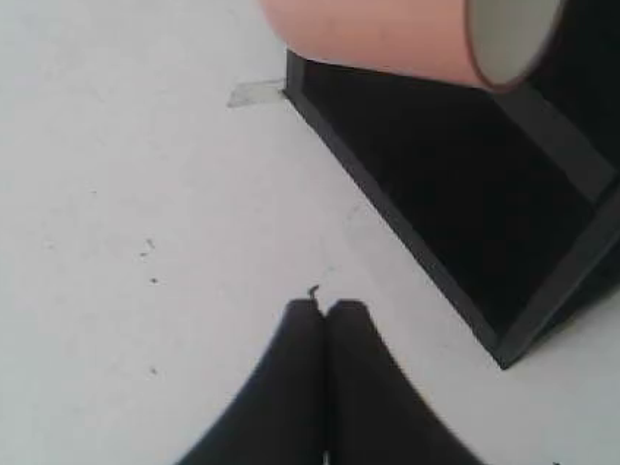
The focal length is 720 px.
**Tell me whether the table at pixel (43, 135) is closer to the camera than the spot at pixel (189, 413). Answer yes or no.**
No

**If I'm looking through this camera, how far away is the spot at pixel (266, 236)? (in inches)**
About 16.6in

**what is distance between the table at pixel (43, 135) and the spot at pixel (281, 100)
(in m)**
About 0.153m

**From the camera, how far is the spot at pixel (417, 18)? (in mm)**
About 220mm

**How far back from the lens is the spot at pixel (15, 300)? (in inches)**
About 15.4in

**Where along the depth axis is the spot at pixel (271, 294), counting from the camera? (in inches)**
About 15.8in

